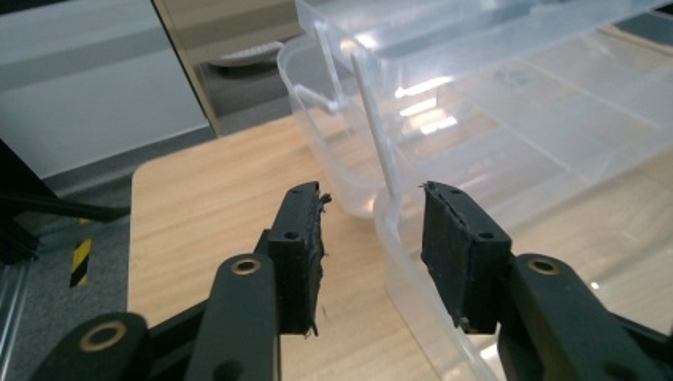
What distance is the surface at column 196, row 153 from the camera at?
Approximately 46.7 centimetres
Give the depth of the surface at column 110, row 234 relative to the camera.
Approximately 118.6 centimetres
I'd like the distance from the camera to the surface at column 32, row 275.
Approximately 109.9 centimetres
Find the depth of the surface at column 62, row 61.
Approximately 110.0 centimetres
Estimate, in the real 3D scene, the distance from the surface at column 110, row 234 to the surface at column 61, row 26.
Approximately 67.4 centimetres
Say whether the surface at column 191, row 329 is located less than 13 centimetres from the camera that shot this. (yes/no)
Yes
